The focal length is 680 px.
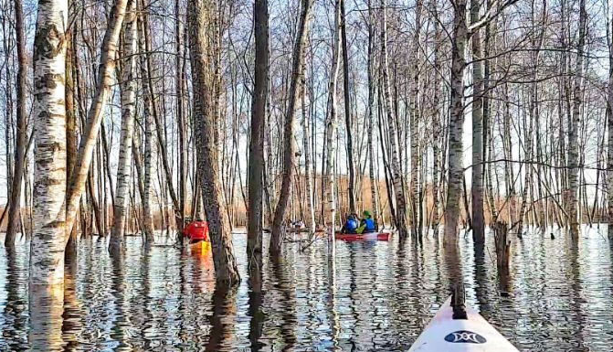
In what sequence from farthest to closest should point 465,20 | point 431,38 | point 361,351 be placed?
point 431,38
point 465,20
point 361,351

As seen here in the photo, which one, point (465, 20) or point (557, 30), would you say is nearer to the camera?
point (465, 20)

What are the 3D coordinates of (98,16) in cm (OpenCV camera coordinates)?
(-728, -558, 2372)

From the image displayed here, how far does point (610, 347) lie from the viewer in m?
5.03

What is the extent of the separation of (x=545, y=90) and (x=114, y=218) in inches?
989

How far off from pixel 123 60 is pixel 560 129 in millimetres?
20653

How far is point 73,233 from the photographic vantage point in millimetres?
13890

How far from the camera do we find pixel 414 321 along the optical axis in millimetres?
6173

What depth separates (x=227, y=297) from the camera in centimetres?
800

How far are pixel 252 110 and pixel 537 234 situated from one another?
21.7 metres

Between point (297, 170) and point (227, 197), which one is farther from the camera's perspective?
point (227, 197)

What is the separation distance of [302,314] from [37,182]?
2910 millimetres

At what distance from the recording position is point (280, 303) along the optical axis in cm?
761

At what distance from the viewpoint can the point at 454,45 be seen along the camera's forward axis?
13681 mm

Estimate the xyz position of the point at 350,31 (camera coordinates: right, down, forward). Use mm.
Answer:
(1896, -6268, 29818)

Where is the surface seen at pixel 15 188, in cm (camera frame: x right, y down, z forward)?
(-844, 37, 1962)

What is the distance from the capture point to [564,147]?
33.1 meters

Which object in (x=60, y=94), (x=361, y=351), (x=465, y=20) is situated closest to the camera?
(x=361, y=351)

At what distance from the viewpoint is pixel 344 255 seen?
16191 mm

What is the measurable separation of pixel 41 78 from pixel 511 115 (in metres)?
28.1

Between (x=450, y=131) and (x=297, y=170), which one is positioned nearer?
(x=450, y=131)

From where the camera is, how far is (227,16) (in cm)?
2439

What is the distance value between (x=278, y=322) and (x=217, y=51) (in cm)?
1374
